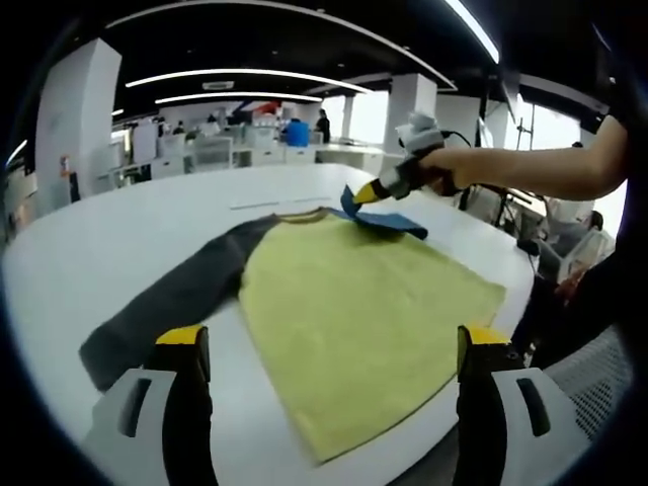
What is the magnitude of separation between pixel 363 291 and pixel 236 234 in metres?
0.243

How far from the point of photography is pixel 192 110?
479.9 centimetres

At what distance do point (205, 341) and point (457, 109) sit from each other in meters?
5.590

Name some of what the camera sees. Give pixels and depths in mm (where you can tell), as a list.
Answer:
- blue sleeve (390,220): 505 mm
- white table (122,218)

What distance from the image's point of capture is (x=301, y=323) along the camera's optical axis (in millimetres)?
215

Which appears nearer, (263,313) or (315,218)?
(263,313)

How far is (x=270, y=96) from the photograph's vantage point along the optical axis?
18.640 feet

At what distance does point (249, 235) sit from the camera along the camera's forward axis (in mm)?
364

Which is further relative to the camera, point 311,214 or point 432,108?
point 432,108

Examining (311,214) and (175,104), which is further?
(175,104)

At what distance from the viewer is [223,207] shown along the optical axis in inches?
19.53

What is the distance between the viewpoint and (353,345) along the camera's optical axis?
7.72 inches

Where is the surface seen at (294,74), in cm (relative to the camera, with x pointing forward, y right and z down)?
(419.0, -96.0, -408.5)

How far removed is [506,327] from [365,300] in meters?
0.219

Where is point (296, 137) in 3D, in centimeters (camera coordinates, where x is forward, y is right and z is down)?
(255.3, -47.1, -130.2)

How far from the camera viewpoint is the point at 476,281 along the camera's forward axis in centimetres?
30.8

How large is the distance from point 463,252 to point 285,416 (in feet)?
1.440

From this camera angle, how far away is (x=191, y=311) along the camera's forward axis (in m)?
0.200
